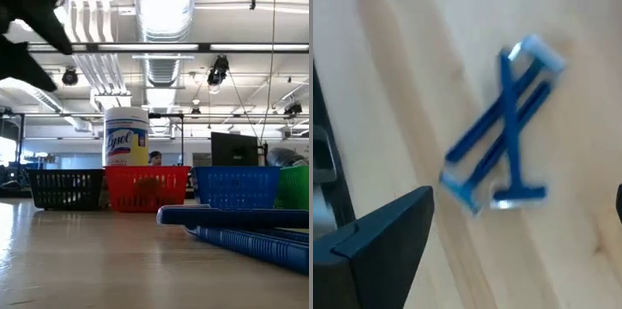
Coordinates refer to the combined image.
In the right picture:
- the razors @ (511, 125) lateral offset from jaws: 0.3 in to the left
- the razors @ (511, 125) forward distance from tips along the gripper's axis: 4.2 in
